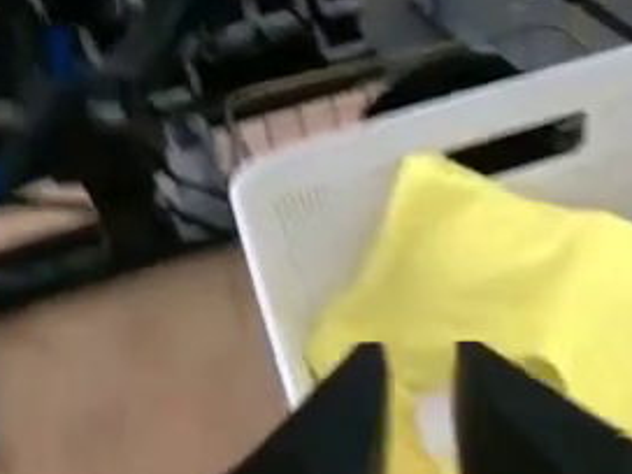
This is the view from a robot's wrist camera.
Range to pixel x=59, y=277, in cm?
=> 67.3 cm.
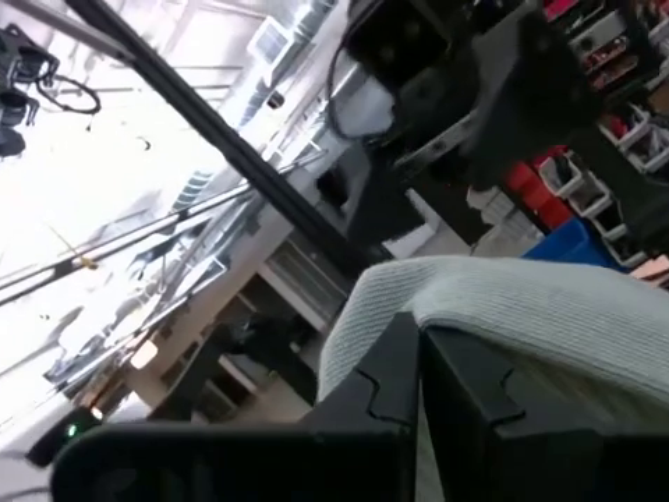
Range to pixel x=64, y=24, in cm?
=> 63.2 cm.
